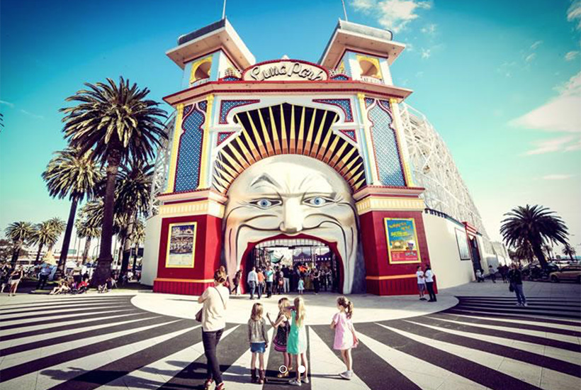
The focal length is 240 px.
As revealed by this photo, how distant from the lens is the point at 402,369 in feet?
13.7

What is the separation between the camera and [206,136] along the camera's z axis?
50.0 ft

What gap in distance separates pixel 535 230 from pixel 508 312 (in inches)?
1246

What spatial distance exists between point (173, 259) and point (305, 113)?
12.4 meters

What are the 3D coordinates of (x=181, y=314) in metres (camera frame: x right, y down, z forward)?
(-3.90, 4.25, 8.55)

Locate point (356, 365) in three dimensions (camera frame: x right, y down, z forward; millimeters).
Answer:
(1199, 3117, 4391)

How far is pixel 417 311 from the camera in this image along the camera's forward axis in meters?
8.71

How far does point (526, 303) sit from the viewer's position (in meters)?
9.73

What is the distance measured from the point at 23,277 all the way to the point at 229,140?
28.7 m

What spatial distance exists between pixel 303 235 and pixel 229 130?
8.16 m

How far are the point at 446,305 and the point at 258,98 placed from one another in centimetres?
1508

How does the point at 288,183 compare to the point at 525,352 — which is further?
the point at 288,183

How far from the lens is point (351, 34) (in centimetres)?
1886

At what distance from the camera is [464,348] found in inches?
197

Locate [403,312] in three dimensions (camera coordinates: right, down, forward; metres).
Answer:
(4.09, 4.24, 8.68)

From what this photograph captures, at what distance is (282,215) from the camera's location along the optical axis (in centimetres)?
1424

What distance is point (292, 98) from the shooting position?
15.8m

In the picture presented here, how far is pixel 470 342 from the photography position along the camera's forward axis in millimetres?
5359

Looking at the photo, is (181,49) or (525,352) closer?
(525,352)

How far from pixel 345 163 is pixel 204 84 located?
35.2 ft

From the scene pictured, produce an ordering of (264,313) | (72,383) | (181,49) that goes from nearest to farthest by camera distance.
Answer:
(72,383) < (264,313) < (181,49)

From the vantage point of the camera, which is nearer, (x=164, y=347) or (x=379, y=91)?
(x=164, y=347)

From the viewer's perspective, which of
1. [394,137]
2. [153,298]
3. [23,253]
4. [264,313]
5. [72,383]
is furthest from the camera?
[23,253]
